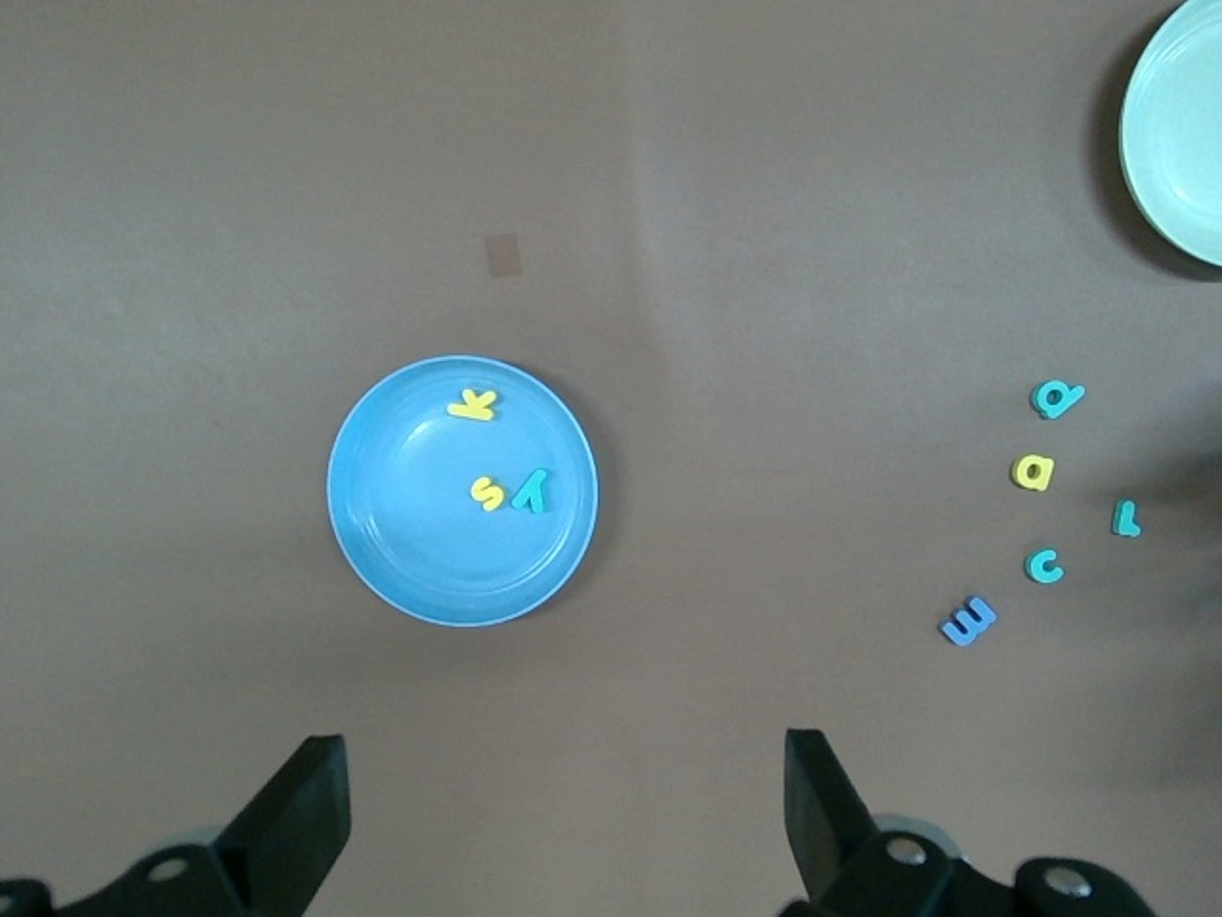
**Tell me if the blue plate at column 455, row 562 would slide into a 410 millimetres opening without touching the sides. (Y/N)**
Y

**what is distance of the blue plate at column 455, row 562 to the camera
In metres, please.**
0.562 metres

